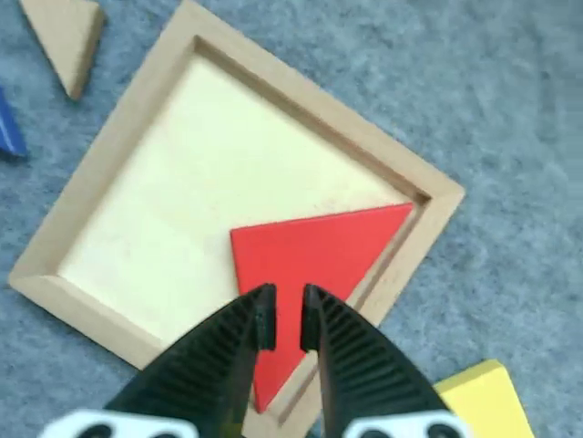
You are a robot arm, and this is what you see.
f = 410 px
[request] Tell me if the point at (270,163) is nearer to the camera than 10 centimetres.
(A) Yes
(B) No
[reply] B
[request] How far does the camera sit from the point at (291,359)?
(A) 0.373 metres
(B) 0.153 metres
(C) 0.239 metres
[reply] B
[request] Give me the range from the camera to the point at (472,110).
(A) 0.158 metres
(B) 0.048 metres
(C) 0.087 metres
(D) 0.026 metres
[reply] A
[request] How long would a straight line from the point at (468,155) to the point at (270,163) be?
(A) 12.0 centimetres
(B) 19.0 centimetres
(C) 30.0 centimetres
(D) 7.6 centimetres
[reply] D
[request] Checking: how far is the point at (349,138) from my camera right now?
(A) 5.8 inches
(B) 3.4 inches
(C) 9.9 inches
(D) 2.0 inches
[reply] A
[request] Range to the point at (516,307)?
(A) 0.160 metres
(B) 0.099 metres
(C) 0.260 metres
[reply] A
